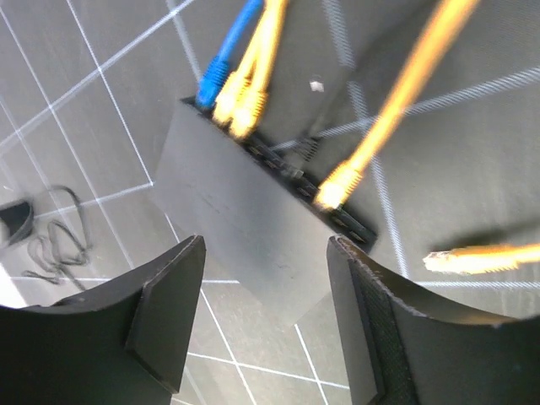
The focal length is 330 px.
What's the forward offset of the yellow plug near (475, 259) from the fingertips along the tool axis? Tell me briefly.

Looks like 0.5 centimeters.

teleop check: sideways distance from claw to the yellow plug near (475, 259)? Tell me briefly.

Close to 11.0 centimeters right.

